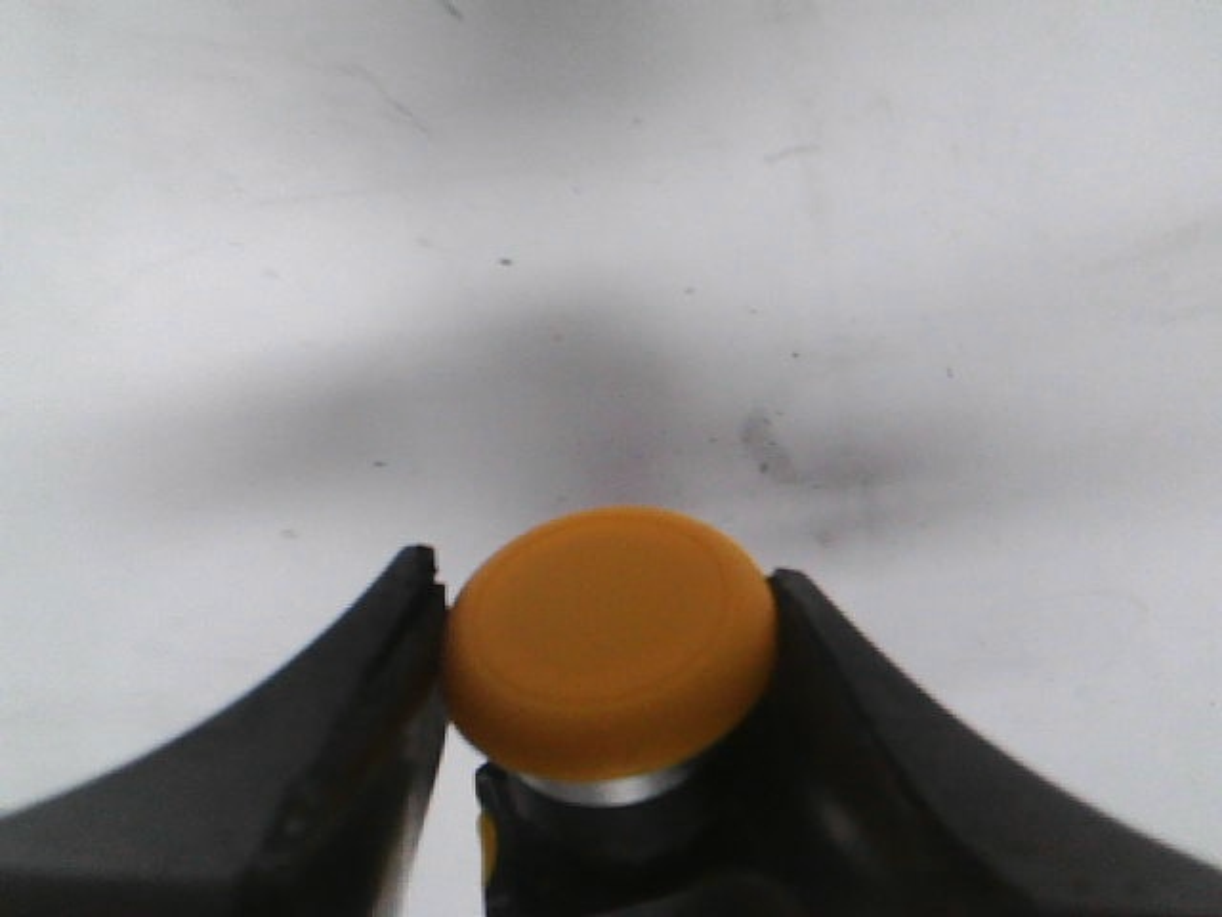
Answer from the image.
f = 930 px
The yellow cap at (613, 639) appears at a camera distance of 4.1 in.
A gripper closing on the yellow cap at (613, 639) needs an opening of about 1.4 in.
